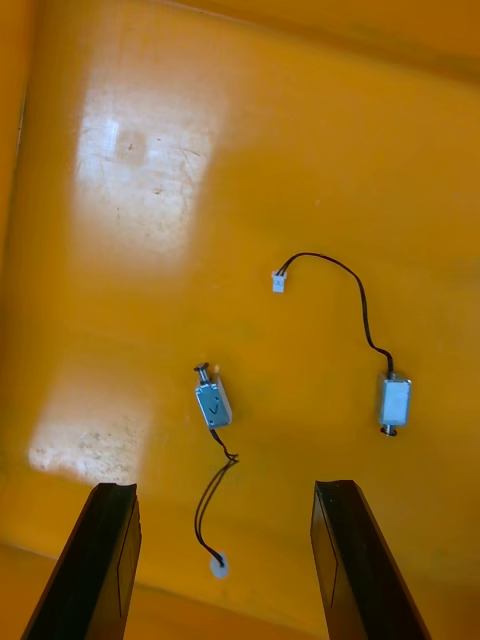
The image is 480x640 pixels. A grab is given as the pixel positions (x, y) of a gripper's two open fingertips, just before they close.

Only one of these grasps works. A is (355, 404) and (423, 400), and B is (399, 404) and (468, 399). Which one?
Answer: A

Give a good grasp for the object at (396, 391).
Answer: [[350, 399], [428, 401]]

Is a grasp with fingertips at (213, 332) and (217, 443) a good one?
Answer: Yes

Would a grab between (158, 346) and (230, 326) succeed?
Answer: No

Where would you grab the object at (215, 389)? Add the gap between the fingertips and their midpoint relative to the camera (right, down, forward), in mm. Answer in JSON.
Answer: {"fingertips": [[178, 399], [248, 379]], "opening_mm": 34, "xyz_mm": [-8, 36, 178]}

